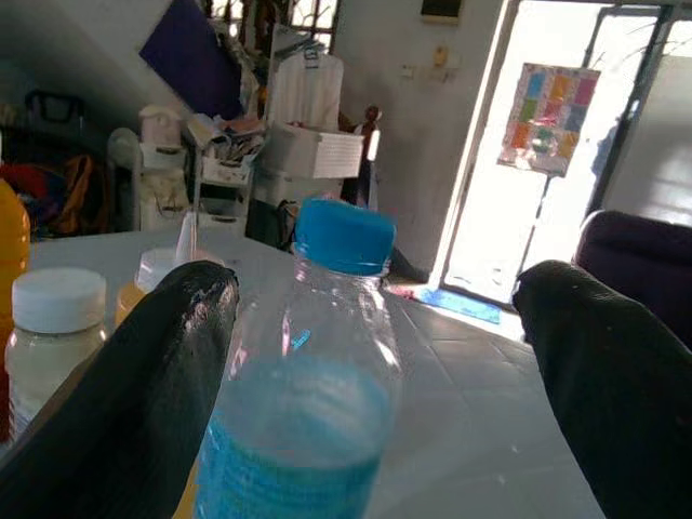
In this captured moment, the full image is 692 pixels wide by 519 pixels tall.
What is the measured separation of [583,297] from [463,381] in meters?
0.408

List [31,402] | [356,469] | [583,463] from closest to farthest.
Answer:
[583,463]
[356,469]
[31,402]

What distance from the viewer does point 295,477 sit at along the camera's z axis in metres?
0.123

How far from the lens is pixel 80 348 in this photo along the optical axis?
208 millimetres

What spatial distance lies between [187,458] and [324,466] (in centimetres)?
6.3

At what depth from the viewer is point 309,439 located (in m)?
0.124

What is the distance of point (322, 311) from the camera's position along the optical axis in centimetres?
13.3

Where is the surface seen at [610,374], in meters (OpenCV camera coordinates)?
(0.042, 0.019, 0.069)

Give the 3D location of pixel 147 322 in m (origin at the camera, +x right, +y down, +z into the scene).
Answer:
(-0.031, 0.011, 0.069)

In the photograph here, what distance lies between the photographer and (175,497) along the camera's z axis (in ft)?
0.223

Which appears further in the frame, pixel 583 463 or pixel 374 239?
pixel 374 239

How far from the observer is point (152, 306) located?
0.238 feet

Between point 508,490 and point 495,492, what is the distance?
0.043 ft

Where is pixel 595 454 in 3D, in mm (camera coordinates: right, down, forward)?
(41, 33, 72)

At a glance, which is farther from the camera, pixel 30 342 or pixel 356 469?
pixel 30 342

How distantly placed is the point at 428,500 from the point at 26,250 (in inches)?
12.01

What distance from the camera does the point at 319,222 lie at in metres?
0.130

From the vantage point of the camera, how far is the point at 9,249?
0.855ft

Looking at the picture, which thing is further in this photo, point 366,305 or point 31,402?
point 31,402

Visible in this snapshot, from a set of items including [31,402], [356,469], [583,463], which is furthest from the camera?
[31,402]

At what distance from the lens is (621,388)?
0.067m

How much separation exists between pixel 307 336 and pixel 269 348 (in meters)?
0.012

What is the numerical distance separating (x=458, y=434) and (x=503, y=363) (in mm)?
180
